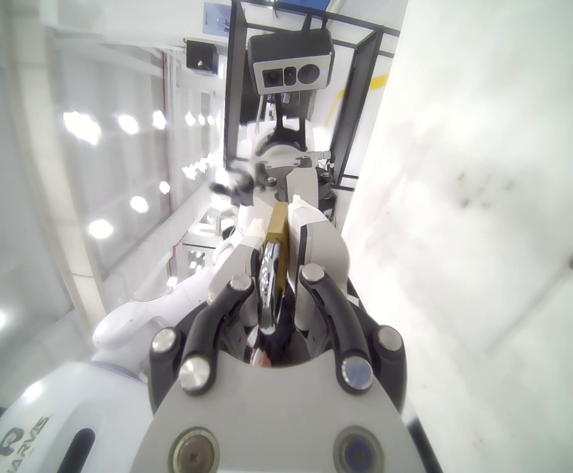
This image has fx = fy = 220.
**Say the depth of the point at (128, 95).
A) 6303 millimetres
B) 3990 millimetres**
B

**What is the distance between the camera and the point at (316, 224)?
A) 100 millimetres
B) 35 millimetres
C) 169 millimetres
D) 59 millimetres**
A

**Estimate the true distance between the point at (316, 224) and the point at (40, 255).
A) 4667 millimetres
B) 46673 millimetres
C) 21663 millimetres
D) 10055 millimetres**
A

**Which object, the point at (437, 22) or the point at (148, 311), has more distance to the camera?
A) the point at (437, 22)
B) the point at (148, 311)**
B

